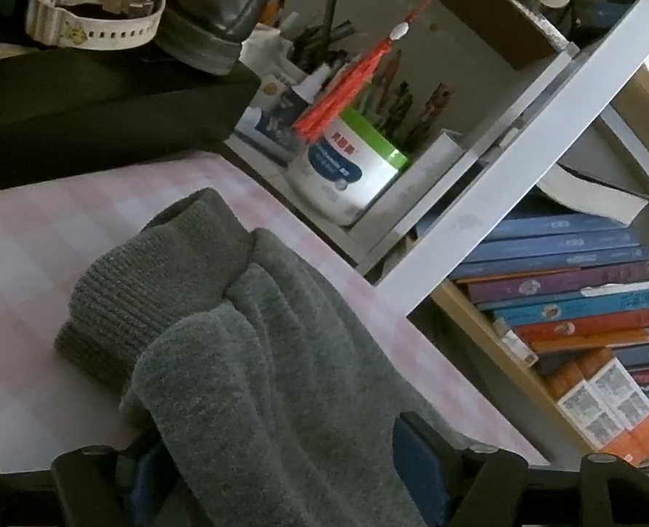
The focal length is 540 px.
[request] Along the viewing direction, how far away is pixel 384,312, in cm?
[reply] 45cm
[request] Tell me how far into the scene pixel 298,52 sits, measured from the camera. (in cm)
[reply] 62cm
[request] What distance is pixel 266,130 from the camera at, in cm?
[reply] 56cm
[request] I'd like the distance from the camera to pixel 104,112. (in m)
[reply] 0.27m
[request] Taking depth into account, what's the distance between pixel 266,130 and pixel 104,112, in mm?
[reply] 303mm
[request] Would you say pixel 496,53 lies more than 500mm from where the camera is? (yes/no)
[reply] Yes
